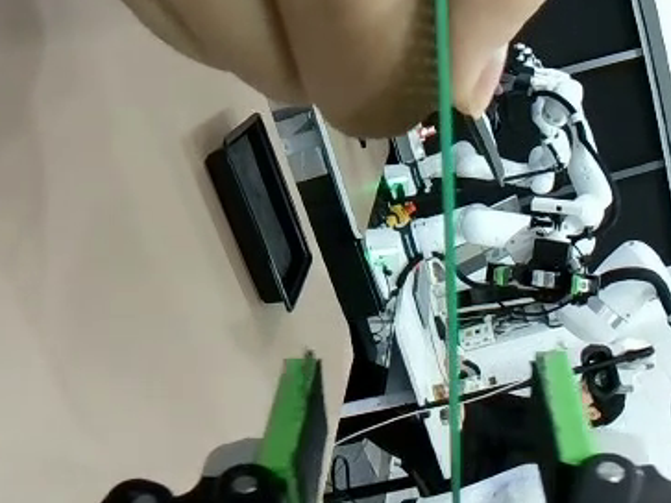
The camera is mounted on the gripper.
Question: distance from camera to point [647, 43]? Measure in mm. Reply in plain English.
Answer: Point [647, 43] appears at a camera distance of 4102 mm.

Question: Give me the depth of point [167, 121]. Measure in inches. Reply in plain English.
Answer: Point [167, 121] sits 22.7 in from the camera.

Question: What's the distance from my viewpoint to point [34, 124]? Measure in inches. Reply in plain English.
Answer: From where the picture was taken, point [34, 124] is about 15.1 in away.

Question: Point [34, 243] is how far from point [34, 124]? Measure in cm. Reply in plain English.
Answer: Going straight from point [34, 124] to point [34, 243] covers 7.6 cm.

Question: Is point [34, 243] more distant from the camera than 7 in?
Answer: yes

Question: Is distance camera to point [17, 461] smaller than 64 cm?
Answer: yes

